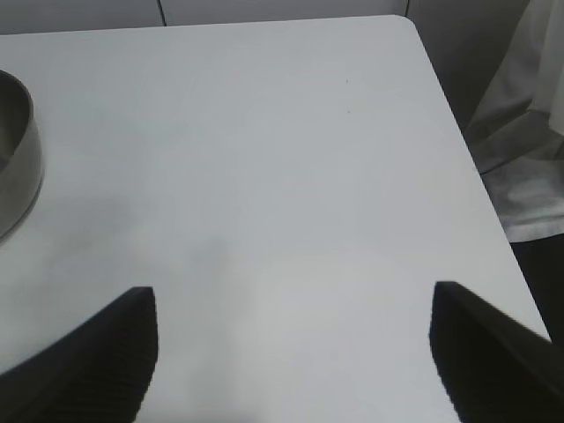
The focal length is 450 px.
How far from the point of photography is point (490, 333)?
0.09 m

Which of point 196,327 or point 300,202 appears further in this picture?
point 300,202

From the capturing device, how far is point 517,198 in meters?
0.59

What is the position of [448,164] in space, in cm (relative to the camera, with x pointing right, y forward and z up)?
(17.0, 47.1, 3.9)

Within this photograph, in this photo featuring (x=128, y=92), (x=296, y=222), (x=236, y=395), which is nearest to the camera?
(x=236, y=395)

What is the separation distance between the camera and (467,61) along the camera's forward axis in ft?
2.38

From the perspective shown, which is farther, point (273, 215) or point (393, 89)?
point (393, 89)

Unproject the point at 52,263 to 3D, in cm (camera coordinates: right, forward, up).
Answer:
(-19.2, 37.7, -5.1)

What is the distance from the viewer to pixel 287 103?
52.8 cm

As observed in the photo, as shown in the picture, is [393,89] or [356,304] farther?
[393,89]

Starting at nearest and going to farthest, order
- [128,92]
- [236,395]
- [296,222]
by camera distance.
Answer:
1. [236,395]
2. [296,222]
3. [128,92]

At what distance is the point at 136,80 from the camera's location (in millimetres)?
545

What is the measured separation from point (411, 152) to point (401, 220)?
0.317 ft

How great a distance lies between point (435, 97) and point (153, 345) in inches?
19.85

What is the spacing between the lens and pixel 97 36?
605 millimetres

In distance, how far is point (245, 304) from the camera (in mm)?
360

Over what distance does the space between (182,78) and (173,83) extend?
0.01 metres

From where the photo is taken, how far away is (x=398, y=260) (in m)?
0.39

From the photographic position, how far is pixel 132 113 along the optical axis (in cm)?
50.6

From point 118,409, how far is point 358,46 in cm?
59.2

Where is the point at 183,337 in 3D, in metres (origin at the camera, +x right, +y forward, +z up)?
(-0.076, 0.340, -0.102)

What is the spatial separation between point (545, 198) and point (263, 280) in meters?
0.40

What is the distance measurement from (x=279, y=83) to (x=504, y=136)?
0.31m
